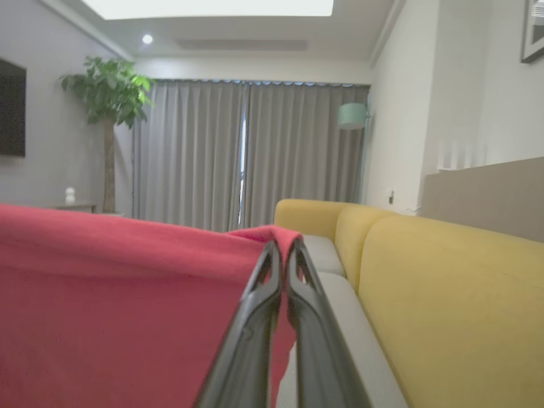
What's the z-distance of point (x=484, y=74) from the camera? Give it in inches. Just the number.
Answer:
56.7
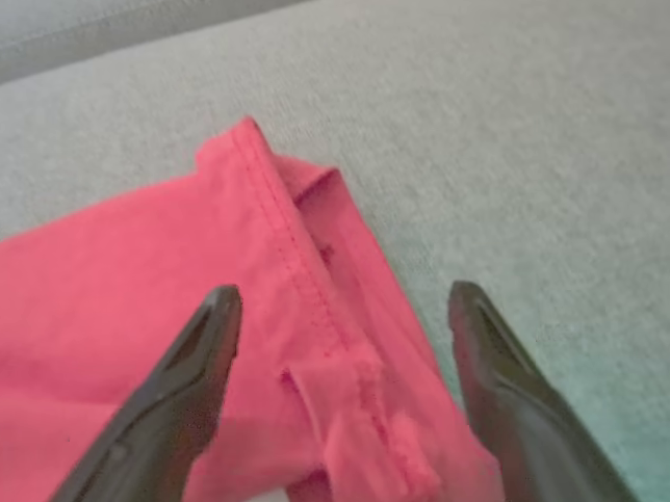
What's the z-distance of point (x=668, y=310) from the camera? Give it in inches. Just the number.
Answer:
5.1
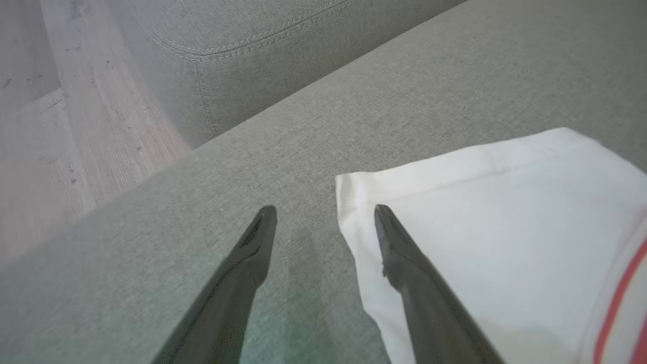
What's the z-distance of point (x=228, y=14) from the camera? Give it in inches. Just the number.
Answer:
9.4
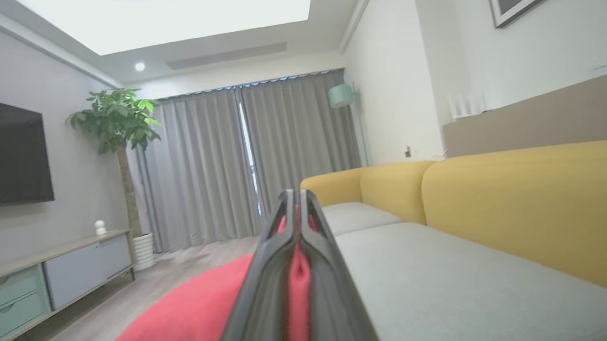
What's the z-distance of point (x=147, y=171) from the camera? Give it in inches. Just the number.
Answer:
136.5
